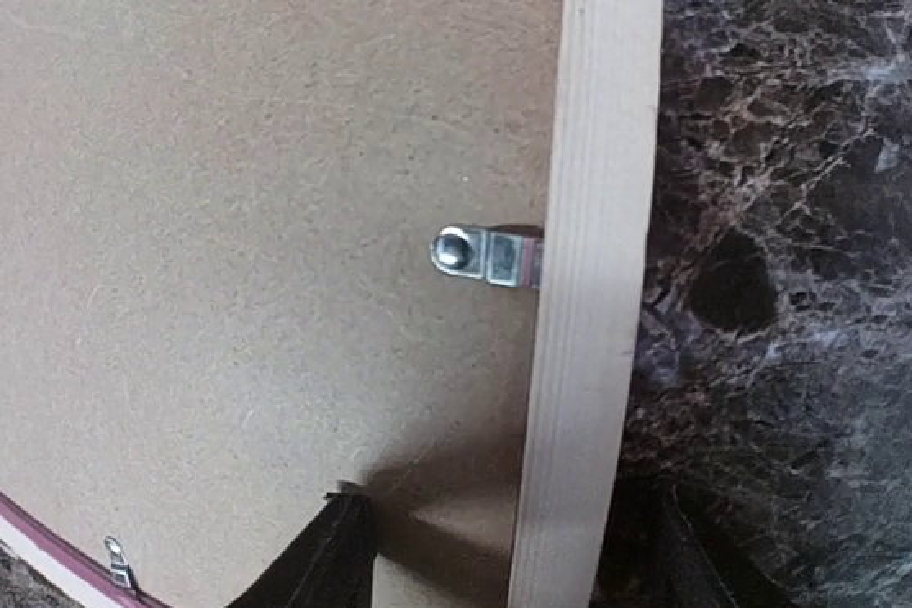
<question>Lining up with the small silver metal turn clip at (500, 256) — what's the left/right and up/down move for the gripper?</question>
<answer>left: 0.2 cm; up: 4.3 cm</answer>
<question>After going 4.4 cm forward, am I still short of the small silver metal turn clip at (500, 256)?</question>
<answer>no</answer>
